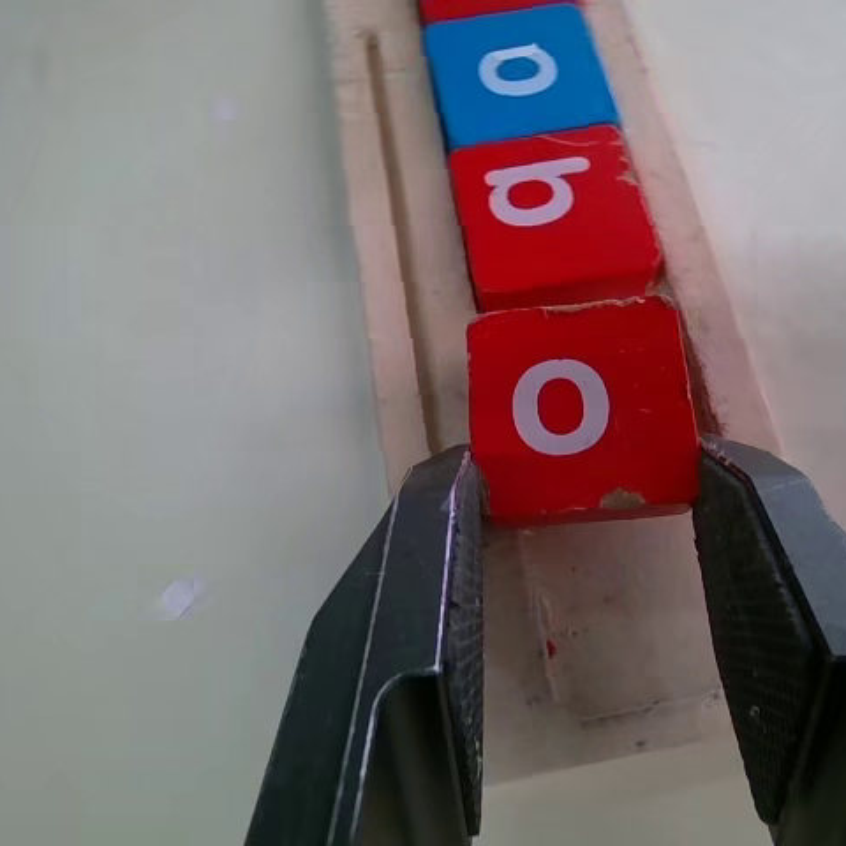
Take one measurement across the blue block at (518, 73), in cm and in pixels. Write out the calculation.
Physical size ≈ 3.2 cm
Endpoints: (435, 87), (599, 61)
Size in the image = √((599 − 435)² + (87 − 61)²) = 166 px
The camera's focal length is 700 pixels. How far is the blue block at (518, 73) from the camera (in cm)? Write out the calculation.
Depth = focal length × physical size ÷ size in the image = 700 × 3.2 ÷ 166 = 13.5 cm
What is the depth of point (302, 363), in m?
0.124
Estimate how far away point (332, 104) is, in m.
0.146
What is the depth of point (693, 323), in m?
0.122
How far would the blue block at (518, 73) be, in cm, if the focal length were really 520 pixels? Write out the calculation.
Depth = focal length × physical size ÷ size in the image = 520 × 3.2 ÷ 166 = 10.0 cm
